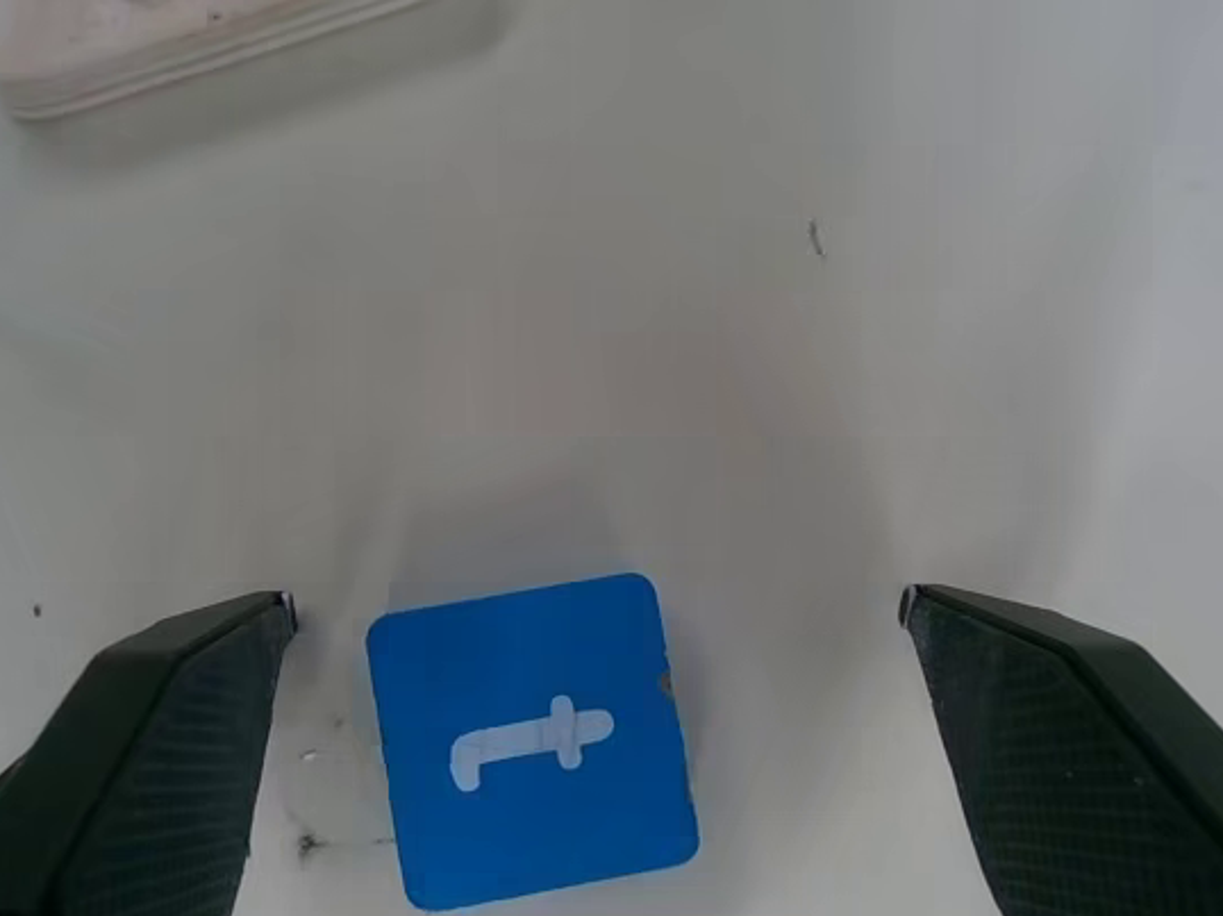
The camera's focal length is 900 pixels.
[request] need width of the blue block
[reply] Just about 3.0 centimetres.
